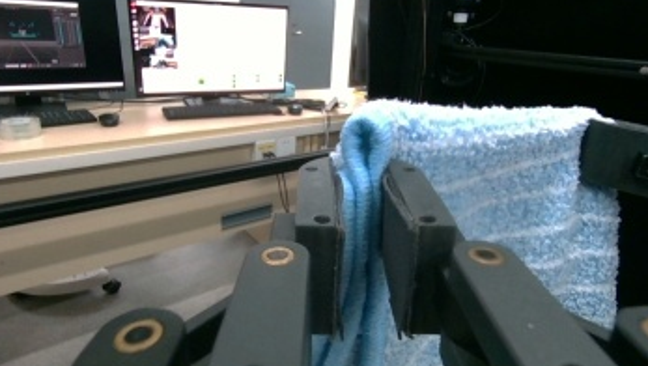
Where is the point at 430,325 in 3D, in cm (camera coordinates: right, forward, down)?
(2.1, 8.2, 2.9)

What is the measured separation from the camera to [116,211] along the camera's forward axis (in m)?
1.25

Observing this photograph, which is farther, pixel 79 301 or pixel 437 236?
pixel 79 301

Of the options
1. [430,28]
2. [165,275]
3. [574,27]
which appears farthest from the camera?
[165,275]

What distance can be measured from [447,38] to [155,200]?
42.71 inches

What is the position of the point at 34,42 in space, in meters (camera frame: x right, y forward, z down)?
(-0.947, 1.278, -0.461)

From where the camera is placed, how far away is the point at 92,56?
1.38 metres

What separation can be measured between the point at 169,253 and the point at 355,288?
2011mm

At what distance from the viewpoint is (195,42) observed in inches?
59.79

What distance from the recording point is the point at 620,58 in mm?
983

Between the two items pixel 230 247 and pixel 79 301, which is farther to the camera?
pixel 230 247

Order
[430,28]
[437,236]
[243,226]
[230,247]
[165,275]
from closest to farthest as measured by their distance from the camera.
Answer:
1. [437,236]
2. [430,28]
3. [243,226]
4. [165,275]
5. [230,247]

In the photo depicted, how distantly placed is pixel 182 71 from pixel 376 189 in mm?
1599

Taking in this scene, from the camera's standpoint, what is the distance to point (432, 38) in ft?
4.18

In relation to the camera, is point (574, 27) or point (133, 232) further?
point (133, 232)

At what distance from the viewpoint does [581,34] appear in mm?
1042

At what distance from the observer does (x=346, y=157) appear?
0.357ft

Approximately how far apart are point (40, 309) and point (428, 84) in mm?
1659

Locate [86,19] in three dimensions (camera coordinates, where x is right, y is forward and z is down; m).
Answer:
(-0.812, 1.340, -0.559)

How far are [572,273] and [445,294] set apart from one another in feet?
0.44

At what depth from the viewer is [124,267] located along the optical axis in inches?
70.87

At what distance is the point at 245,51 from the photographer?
1.63m

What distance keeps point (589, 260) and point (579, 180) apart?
1.47 inches
